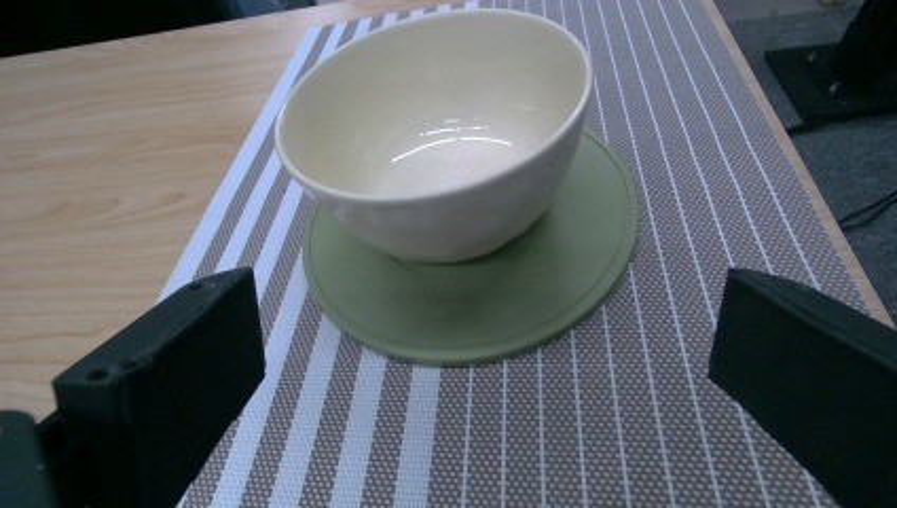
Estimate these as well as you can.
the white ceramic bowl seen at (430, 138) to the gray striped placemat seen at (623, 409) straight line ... 152 millimetres.
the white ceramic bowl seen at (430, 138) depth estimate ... 234 millimetres.
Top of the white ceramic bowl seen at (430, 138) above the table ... 71 millimetres.
